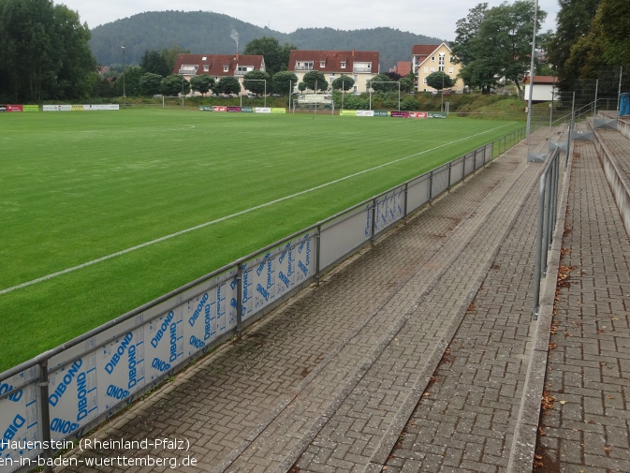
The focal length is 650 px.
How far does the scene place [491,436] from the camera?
6.40 meters

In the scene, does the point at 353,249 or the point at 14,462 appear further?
the point at 353,249

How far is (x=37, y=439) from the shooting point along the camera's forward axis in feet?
20.2

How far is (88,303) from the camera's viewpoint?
35.4 ft

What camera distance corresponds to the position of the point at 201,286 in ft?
28.6

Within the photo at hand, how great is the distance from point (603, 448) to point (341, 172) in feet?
72.8

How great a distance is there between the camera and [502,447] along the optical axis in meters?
6.17

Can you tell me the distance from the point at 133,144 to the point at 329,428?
32.9 m

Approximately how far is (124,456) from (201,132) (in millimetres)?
43106

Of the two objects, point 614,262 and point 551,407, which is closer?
point 551,407

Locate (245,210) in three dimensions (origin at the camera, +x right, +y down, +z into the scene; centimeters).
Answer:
(-199, -75, 1875)

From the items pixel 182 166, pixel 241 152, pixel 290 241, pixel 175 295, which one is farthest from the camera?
pixel 241 152

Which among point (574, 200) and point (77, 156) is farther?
point (77, 156)

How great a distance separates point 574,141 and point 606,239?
97.9 feet

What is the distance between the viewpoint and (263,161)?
30467 mm

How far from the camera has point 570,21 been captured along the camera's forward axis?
7941 centimetres

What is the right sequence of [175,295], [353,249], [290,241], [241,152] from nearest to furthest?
[175,295], [290,241], [353,249], [241,152]

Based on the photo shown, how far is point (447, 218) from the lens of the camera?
19.1 m

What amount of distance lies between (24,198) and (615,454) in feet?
60.7

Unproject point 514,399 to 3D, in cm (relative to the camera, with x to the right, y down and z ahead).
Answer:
(218, 178, 720)

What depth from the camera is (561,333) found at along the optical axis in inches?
345

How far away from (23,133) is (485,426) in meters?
44.2

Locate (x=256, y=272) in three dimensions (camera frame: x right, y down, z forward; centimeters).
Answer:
(-91, 55, 1003)
